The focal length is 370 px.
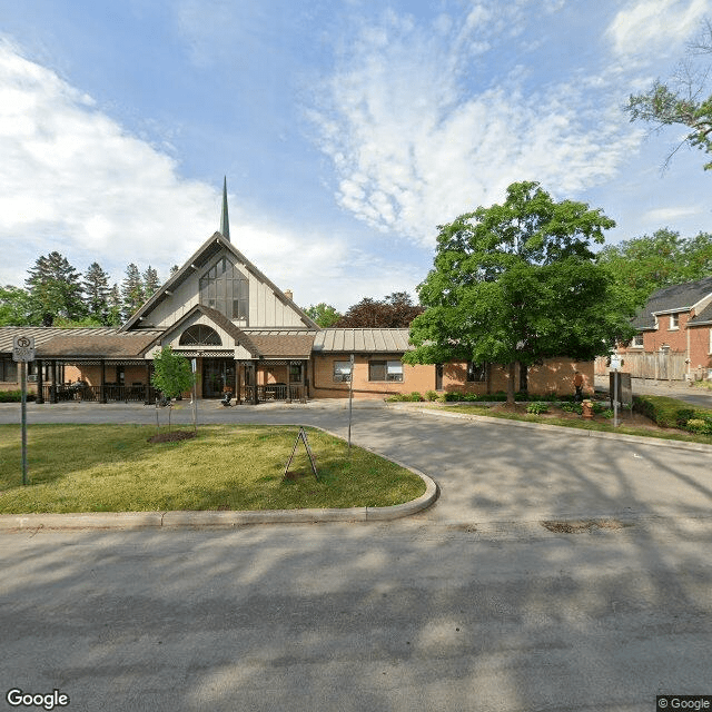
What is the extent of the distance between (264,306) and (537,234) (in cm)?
1805

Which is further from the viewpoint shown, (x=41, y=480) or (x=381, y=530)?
(x=41, y=480)

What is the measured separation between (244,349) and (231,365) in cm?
336

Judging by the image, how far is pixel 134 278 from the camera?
259 ft

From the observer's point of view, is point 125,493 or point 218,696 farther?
point 125,493

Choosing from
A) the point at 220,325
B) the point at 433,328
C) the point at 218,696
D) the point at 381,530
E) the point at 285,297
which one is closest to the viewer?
the point at 218,696

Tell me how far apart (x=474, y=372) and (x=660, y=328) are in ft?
89.3

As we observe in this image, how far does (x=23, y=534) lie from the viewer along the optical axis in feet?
18.2

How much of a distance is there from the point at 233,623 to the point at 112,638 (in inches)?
42.6

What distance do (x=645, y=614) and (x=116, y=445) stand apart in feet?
40.0

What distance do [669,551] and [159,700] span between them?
6197 millimetres

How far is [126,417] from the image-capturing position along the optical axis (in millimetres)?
16984

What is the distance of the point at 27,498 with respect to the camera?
254 inches

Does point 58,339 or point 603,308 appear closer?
point 603,308

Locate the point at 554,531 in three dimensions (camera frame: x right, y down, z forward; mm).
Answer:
(3068, 2707, 5648)

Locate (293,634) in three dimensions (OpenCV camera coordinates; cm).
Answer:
(-59, 262, 344)

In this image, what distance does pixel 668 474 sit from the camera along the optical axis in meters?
8.27

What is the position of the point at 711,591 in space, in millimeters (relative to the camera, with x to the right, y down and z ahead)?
(3991, 2642, 4105)

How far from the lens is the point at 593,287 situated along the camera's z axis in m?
15.2

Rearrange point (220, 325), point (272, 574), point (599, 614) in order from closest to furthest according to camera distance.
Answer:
point (599, 614)
point (272, 574)
point (220, 325)

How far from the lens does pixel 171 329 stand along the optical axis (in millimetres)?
21672

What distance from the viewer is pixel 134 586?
4.20m

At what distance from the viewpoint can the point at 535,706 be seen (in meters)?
2.72
